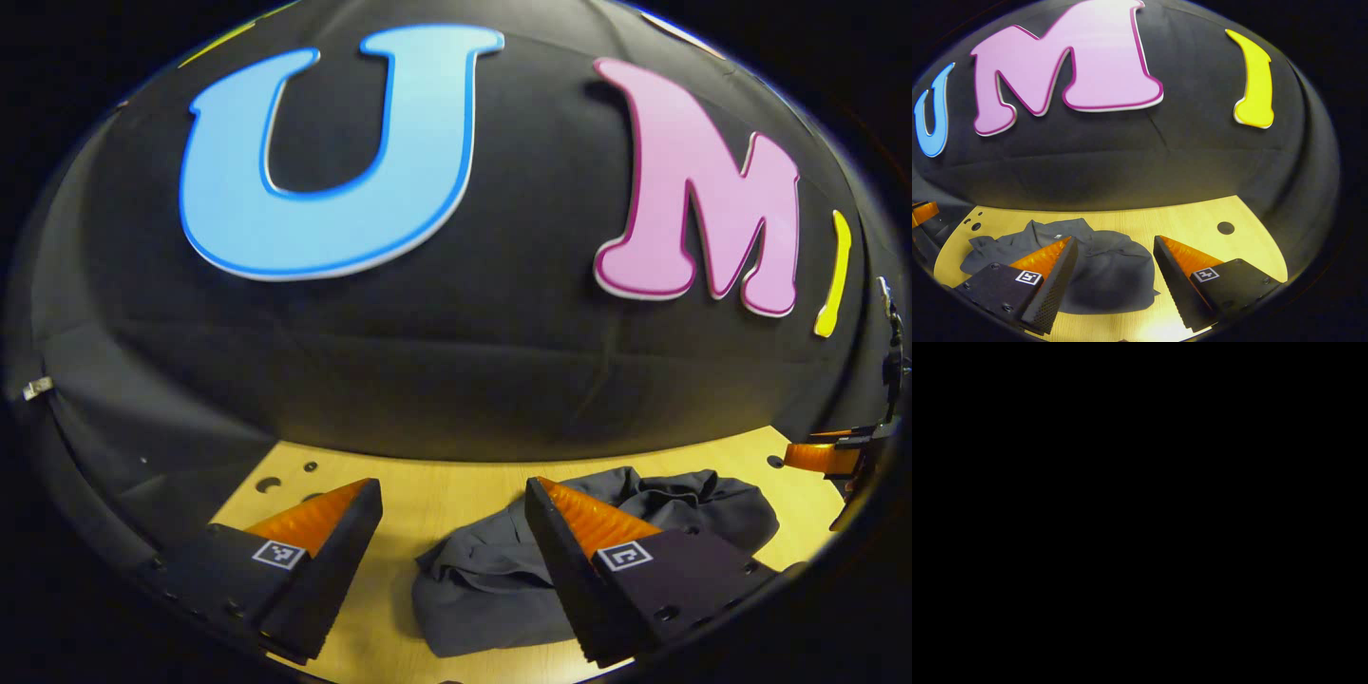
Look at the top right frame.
How far does the wooden desk at 1185,228 lie from the point of view of this shot (cm)? Answer: 36 centimetres
For the log: distance between the spot at 988,219 and the dark grey garment at 1091,265 (cm)? Answer: 46 centimetres
Which is the more distant of the spot at 988,219 and the dark grey garment at 1091,265? Answer: The spot at 988,219
Need the farther of the spot at 1158,85 and the spot at 1185,106 from the camera. Answer: The spot at 1185,106
From the camera, how far is the spot at 1116,130 (cm)? Answer: 24 centimetres
I need to know: is the spot at 1149,141 nearer the camera than the spot at 1051,110 is? (yes/no) Answer: No
